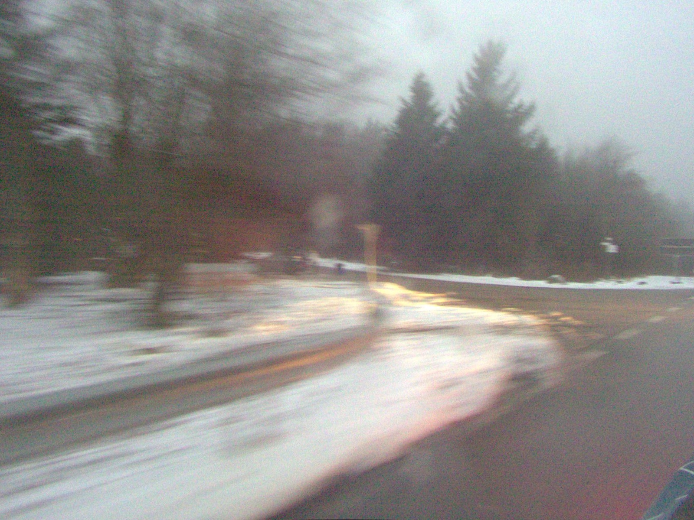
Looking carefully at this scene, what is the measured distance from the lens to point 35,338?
6.99m

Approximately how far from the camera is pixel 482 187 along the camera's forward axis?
40686 millimetres

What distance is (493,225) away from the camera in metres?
39.1

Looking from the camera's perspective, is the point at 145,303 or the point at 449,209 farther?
the point at 449,209

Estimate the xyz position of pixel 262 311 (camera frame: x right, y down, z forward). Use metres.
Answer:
(-1.92, 1.14, 9.88)

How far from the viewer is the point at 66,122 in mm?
4670

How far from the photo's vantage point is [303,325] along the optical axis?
8.67m

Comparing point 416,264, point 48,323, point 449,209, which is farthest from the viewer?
point 416,264

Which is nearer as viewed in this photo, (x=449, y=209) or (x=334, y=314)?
(x=334, y=314)

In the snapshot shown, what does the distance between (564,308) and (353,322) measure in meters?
6.74

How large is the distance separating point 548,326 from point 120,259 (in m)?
8.37

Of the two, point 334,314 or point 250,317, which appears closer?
point 250,317

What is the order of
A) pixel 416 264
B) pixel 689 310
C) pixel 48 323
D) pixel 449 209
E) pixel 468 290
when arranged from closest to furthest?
pixel 48 323 → pixel 689 310 → pixel 468 290 → pixel 449 209 → pixel 416 264

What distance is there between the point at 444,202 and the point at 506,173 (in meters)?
6.32

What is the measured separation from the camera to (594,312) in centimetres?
1128

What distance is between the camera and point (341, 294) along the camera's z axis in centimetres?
1394

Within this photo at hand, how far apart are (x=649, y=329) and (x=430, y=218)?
99.9ft

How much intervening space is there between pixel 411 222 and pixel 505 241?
8988 mm

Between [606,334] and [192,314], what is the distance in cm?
801

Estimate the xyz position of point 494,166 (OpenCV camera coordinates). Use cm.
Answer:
(1287, -786, 3736)

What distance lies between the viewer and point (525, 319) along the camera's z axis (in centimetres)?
984

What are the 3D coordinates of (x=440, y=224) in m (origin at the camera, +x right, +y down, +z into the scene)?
(8.47, -3.10, 38.66)

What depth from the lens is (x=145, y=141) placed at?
6024 millimetres
